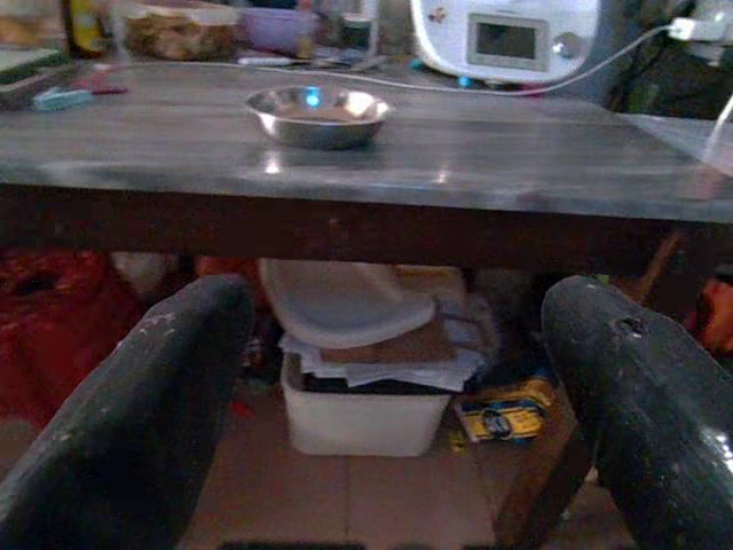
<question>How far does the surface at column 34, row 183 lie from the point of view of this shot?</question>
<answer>Maybe 330 mm.</answer>
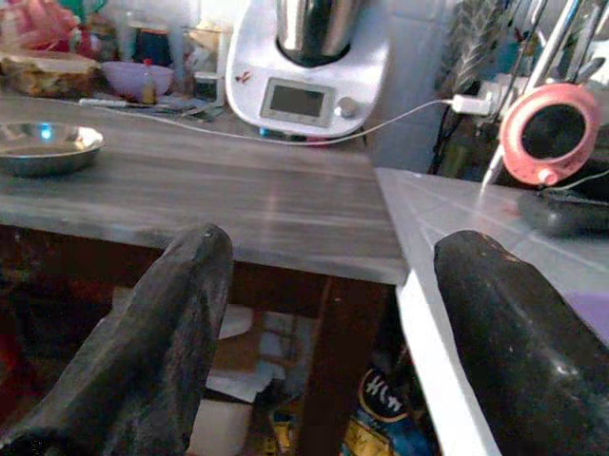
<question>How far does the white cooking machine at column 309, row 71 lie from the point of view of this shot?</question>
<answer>Maybe 648 mm.</answer>
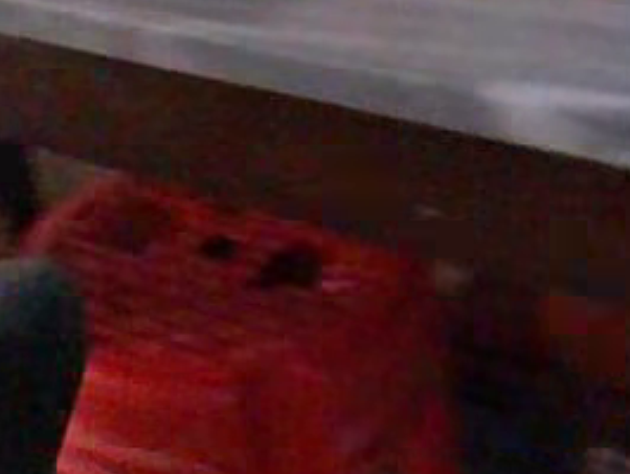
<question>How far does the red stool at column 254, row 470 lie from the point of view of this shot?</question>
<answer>Maybe 519 mm.</answer>
